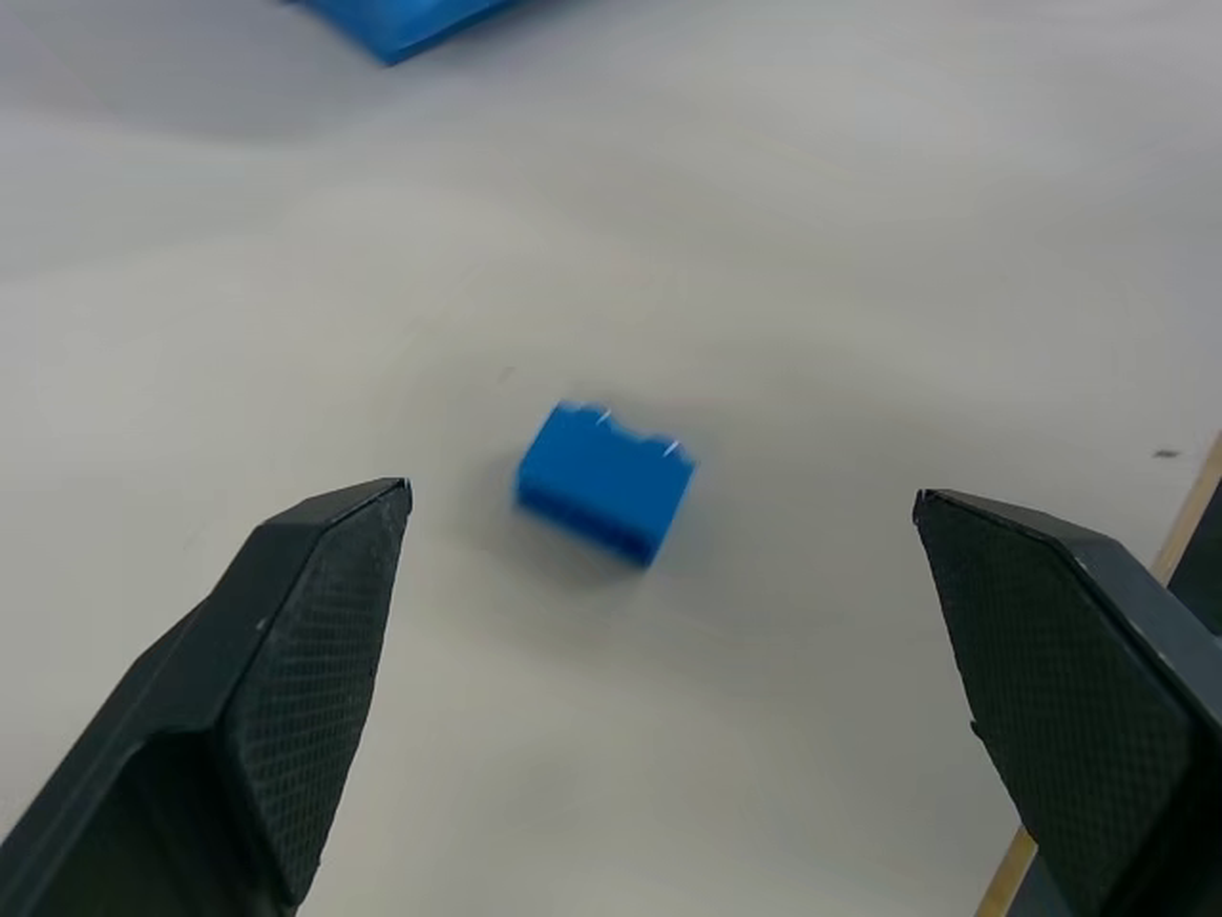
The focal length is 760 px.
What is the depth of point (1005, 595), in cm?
8.0
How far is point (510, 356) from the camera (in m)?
0.18
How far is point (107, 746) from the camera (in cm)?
5.4
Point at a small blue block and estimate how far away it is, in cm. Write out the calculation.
Position in the image: (608, 482)
Edges: (534, 441), (675, 512)
Apparent size = sqrt((675 - 534)^2 + (512 - 441)^2) = 158 px
Real size ≈ 3.3 cm
Distance = focal length * real size / apparent size = 760 * 3.3 / 158 = 15.9 cm
